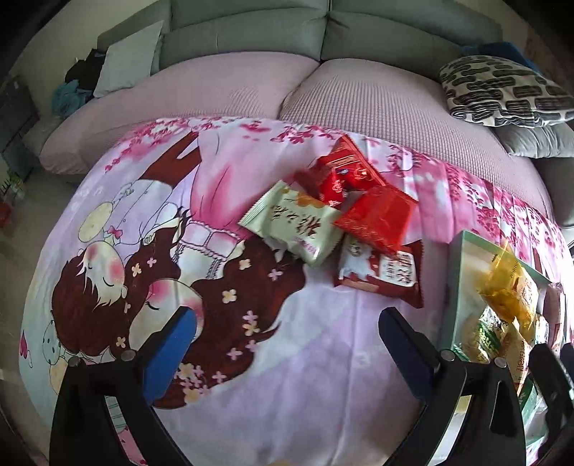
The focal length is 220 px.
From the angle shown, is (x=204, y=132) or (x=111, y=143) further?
(x=111, y=143)

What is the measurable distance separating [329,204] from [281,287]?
89 mm

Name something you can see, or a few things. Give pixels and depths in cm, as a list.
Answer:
- dark red-and-white packet (384, 272): 15.8 cm
- pale green packet (294, 223): 18.6 cm
- small red pack (341, 176): 19.0 cm
- shiny red packet (377, 218): 17.5 cm

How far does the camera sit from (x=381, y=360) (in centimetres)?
14.7

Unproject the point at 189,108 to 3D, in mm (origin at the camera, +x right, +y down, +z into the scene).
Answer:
(-203, -291, 365)

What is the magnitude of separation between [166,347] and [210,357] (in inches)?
3.81

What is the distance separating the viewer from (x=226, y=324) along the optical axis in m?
0.167

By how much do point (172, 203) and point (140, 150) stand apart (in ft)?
0.553

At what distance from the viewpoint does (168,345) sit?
7.4 centimetres

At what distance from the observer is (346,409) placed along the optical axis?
13.1 centimetres

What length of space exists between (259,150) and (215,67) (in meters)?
0.521

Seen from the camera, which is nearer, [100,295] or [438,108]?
[100,295]

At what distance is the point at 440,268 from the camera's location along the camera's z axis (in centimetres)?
17.9

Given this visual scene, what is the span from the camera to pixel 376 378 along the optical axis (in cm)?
14.0

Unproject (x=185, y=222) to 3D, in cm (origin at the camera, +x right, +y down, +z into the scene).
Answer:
(-10.3, -2.5, 20.8)

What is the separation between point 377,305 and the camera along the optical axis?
0.168 metres

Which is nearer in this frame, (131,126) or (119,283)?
(119,283)

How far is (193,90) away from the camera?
0.404 meters
